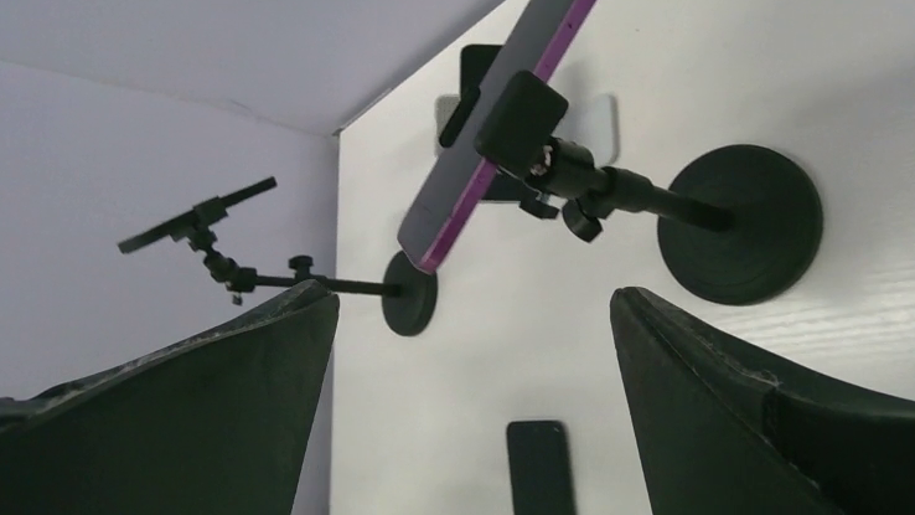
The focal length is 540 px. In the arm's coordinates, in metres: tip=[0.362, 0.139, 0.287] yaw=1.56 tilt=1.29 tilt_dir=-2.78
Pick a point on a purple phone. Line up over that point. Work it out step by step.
Purple phone: at (557, 10)
Where the gripper would land: (836, 325)
Error right in the image ≈ -0.011 m
Error up in the image ≈ 0.118 m
Image right, in the arm's axes = (cos(yaw), sin(yaw)) = (cos(1.56), sin(1.56)) = (0.011, 1.000)
Image up, in the arm's axes = (-sin(yaw), cos(yaw)) = (-1.000, 0.011)
Move = error right × image right + error up × image up = -0.011 × (0.011, 1.000) + 0.118 × (-1.000, 0.011) = (-0.118, -0.010) m
New position = tip + move = (0.362, 0.139) + (-0.118, -0.010) = (0.244, 0.129) m
Distance to move = √((-0.118)² + (-0.010)²) = 0.118 m
Lined up before moving (within 0.02 m)? 0.118 ≥ 0.02, so no
